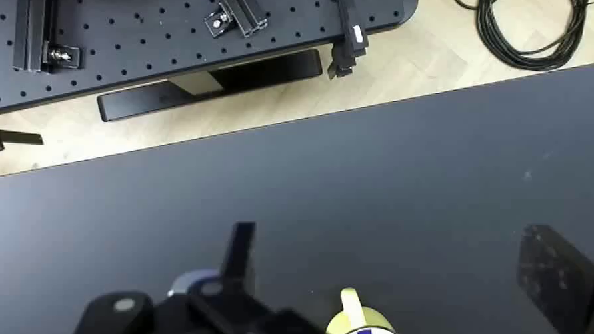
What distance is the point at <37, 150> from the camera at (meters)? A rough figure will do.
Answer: 1.50
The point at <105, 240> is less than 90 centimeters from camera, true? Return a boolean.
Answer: true
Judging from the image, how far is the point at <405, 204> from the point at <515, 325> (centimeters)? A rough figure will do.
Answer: 21
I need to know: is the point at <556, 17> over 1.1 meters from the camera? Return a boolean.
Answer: true
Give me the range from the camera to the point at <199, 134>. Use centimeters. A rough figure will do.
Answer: 152
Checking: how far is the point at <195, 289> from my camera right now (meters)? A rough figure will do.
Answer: 0.11
